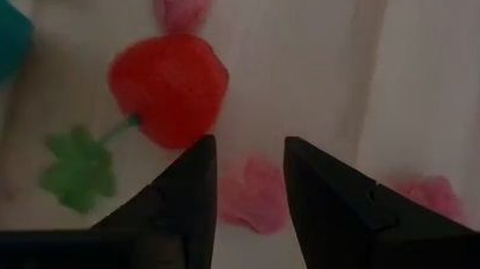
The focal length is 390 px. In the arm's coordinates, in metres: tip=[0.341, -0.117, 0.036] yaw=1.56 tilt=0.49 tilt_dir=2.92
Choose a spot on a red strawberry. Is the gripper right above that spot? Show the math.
Red strawberry: pixel (167, 75)
Where the gripper would land: (231, 154)
Gap right in the image: about -0.024 m
Gap up in the image: about 0.026 m
Image right, in the arm's axes = (cos(yaw), sin(yaw)) = (cos(1.56), sin(1.56)) = (0.011, 1.000)
Image up, in the arm's axes = (-sin(yaw), cos(yaw)) = (-1.000, 0.011)
Move = gap right * image right + gap up * image up = -0.024 * (0.011, 1.000) + 0.026 * (-1.000, 0.011) = (-0.026, -0.024) m
New position = tip + move = (0.341, -0.117) + (-0.026, -0.024) = (0.315, -0.141) m
Distance to move = sqrt((-0.026)^2 + (-0.024)^2) = 0.035 m
Lined up (within 0.02 m)? 0.035 >= 0.02, so no
